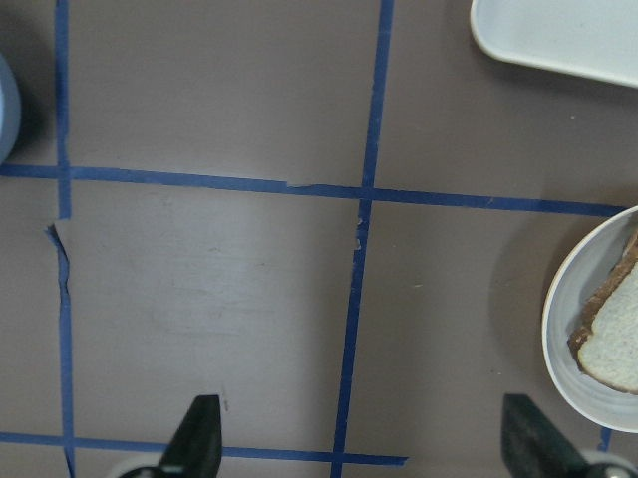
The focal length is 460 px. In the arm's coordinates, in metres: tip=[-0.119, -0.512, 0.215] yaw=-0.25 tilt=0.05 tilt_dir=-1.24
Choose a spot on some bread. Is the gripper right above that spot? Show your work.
Bread: pixel (603, 344)
Where the gripper would land: (330, 267)
Offset right in the image ≈ 0.214 m
Offset up in the image ≈ -0.061 m
Image right, in the arm's axes = (cos(yaw), sin(yaw)) = (cos(-0.25), sin(-0.25)) = (0.969, -0.247)
Image up, in the arm's axes = (-sin(yaw), cos(yaw)) = (0.247, 0.969)
Move = offset right * image right + offset up * image up = 0.214 * (0.969, -0.247) + (-0.061) * (0.247, 0.969) = (0.192, -0.112) m
Goal = tip + move = (-0.119, -0.512) + (0.192, -0.112) = (0.073, -0.624) m
Length of the move = sqrt(0.192^2 + (-0.112)^2) = 0.222 m
Lined up (within 0.02 m)? 0.222 >= 0.02, so no
